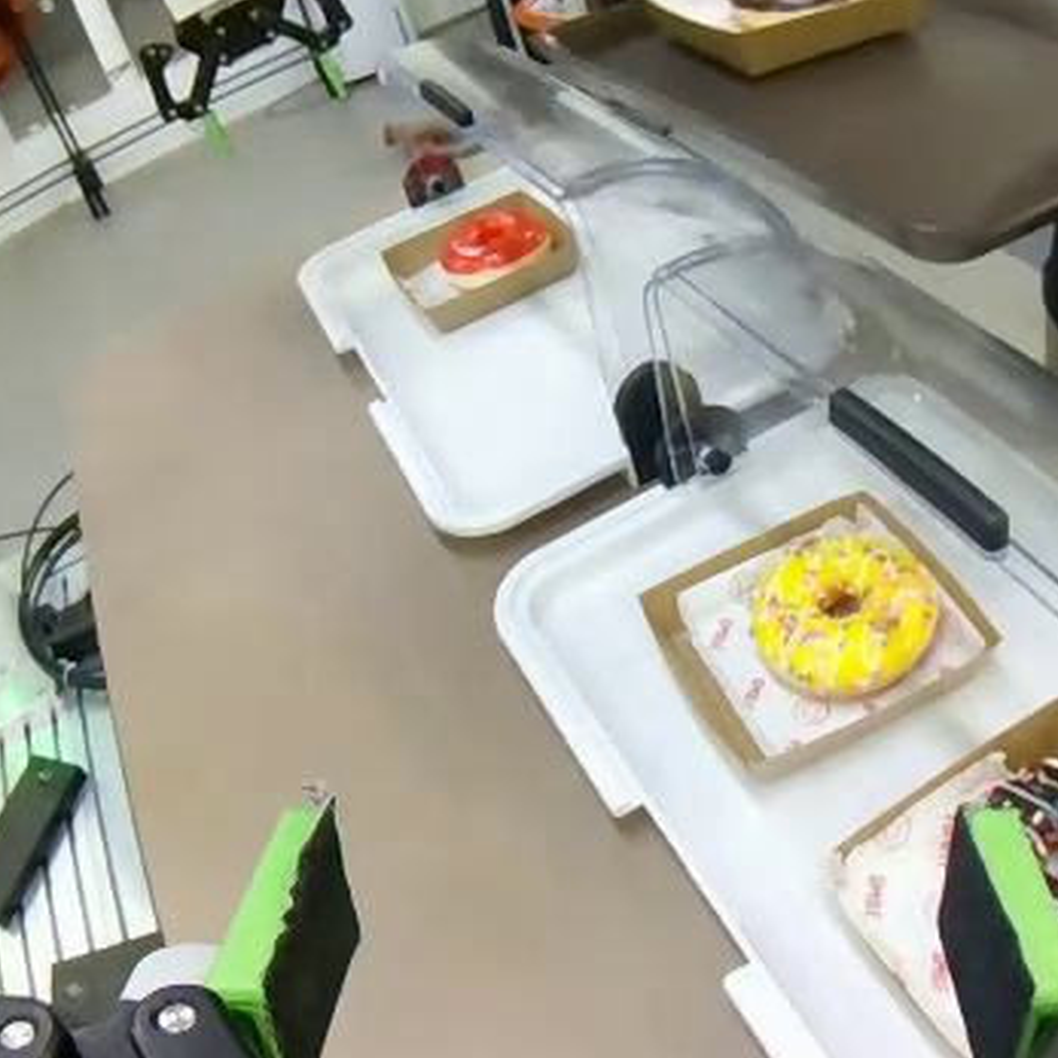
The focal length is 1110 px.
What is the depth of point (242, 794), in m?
0.597
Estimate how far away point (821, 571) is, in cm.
56.4
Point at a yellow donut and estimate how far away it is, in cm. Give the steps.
Pixel: (849, 608)
Edges: (754, 615), (937, 615)
Size in the image = 937 − 754 = 183 px
Physical size ≈ 9.4 cm
Distance = focal length × physical size ÷ size in the image = 1110 × 9.4 ÷ 183 = 57.0 cm
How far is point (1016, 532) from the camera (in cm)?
37.3
